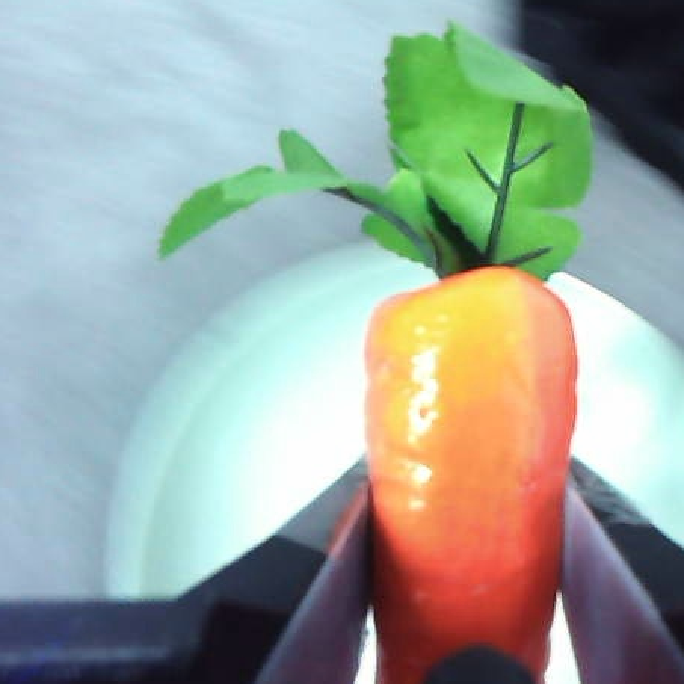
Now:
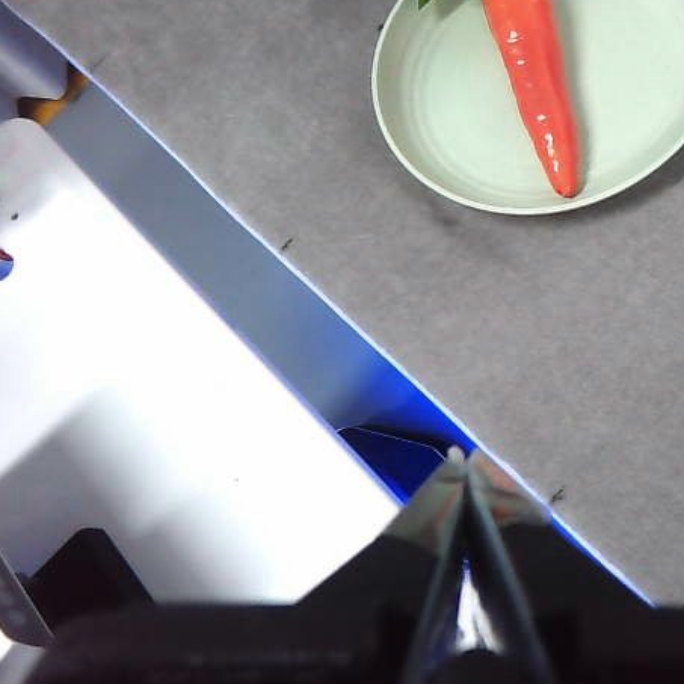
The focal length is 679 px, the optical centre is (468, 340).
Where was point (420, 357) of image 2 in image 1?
out of view
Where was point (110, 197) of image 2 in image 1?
out of view
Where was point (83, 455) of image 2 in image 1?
out of view
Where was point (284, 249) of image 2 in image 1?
out of view
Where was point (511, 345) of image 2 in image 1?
out of view
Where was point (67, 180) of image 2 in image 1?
out of view
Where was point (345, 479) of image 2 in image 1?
out of view
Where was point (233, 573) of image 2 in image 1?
out of view
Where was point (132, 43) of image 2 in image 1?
out of view
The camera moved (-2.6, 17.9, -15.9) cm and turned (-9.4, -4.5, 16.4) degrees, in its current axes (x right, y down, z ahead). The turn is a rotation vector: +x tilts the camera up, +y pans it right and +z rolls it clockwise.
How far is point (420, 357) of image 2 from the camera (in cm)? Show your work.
Same point in image 1: out of view, so can't triangulate
Depth by eye ~ 37.1 cm
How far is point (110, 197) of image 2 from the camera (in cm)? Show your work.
Same point in image 1: out of view, so can't triangulate
Depth by eye ~ 45.0 cm
